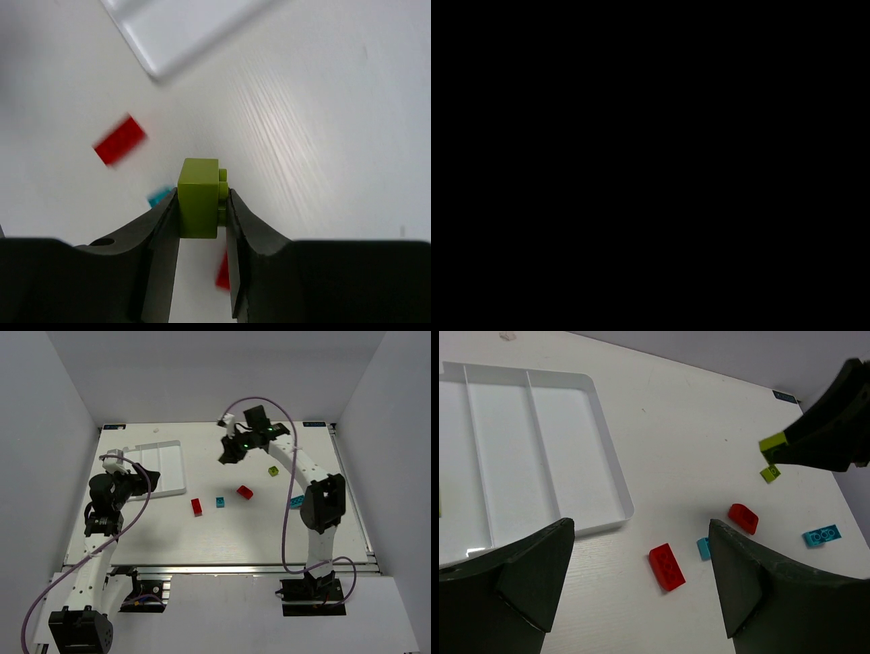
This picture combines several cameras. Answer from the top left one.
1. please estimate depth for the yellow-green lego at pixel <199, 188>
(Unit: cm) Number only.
12.3
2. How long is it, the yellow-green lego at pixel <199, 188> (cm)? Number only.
4.2
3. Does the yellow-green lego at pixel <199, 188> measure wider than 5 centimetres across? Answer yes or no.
No.
